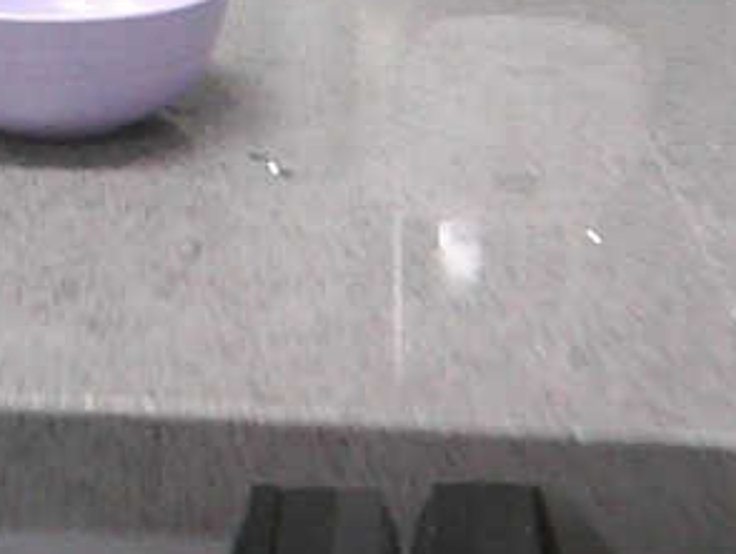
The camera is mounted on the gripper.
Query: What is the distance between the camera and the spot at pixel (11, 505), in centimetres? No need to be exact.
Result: 33 centimetres
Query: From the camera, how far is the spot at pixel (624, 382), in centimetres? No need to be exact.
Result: 34 centimetres
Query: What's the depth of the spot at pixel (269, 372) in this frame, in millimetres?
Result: 332 millimetres
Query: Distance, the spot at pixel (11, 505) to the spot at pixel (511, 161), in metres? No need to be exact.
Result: 0.23 metres
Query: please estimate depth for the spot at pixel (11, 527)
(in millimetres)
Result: 332 millimetres
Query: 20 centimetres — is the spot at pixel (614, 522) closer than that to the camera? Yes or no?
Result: no
